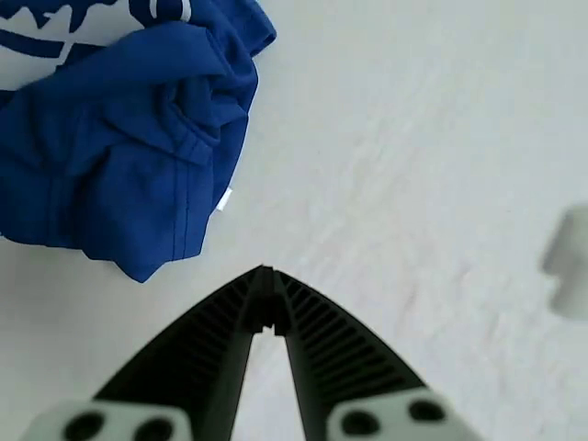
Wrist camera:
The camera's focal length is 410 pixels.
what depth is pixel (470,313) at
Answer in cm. 24.3
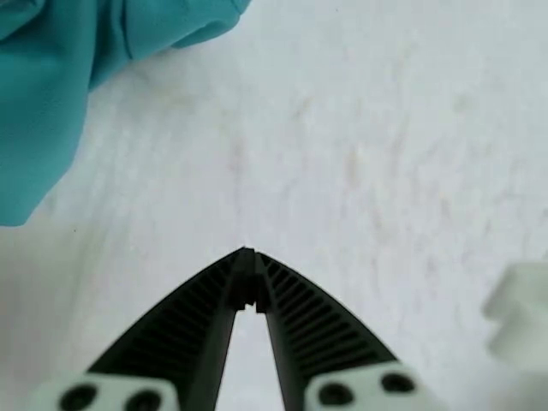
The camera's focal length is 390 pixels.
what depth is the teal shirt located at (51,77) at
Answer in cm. 13.6
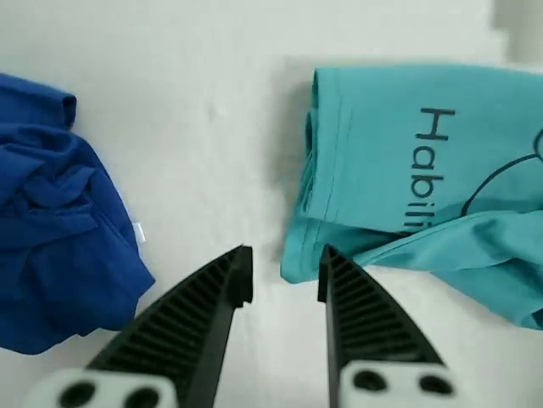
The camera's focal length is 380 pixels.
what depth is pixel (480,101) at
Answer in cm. 19.7
